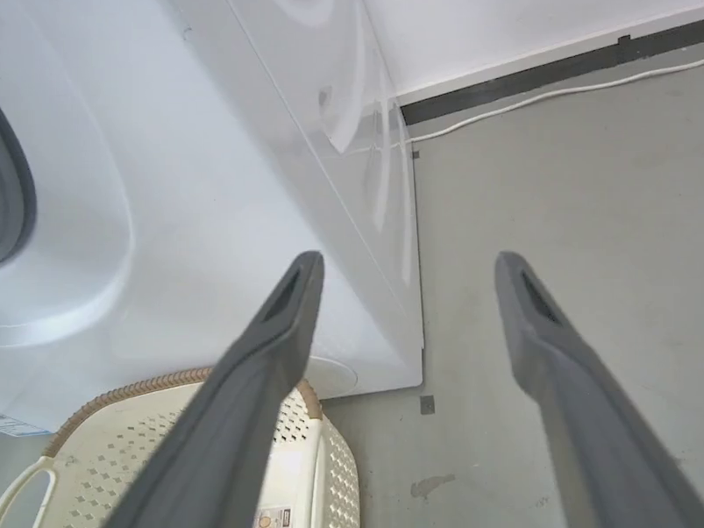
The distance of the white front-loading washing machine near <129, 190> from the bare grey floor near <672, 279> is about 54 centimetres.
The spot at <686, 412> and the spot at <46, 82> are 56 centimetres apart.
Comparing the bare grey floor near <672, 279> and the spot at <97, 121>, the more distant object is the bare grey floor near <672, 279>.
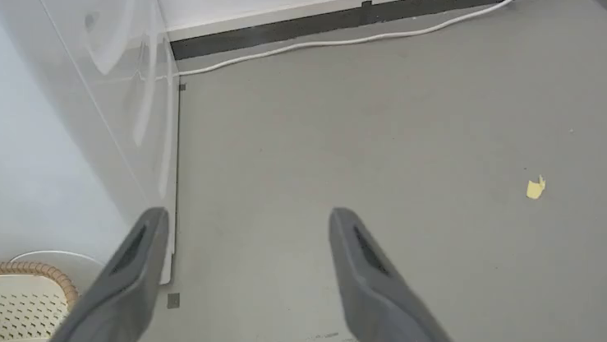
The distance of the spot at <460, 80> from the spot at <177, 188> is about 54 centimetres.
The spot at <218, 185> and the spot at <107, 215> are 28 centimetres apart.
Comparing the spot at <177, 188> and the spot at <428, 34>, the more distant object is the spot at <428, 34>.
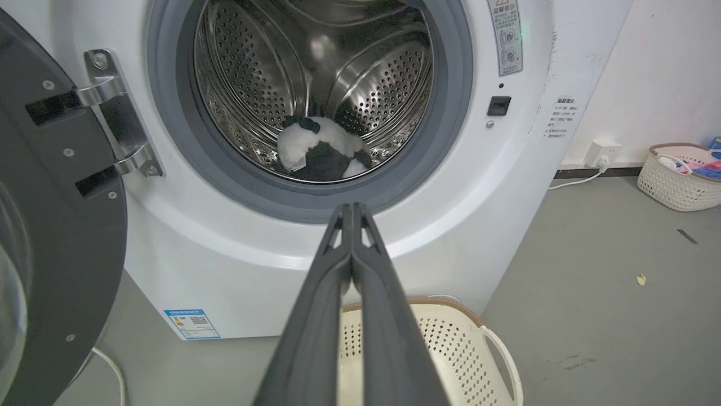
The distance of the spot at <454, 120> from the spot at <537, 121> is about 9 centimetres.
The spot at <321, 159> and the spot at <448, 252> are 27 centimetres apart.
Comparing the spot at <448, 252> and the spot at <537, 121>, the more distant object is the spot at <448, 252>.
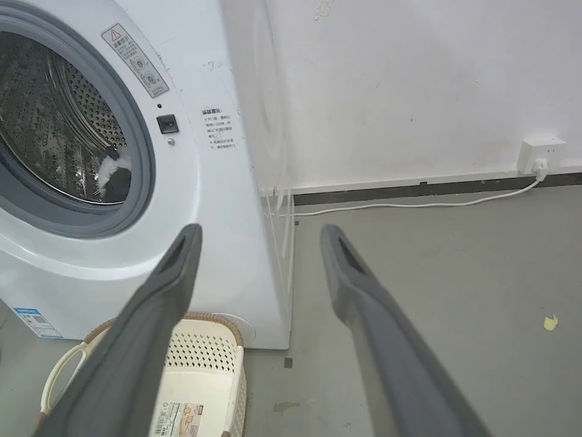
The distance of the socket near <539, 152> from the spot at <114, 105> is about 102 centimetres.
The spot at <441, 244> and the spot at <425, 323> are 27 centimetres apart.
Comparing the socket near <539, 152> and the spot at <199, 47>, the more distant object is the socket near <539, 152>.
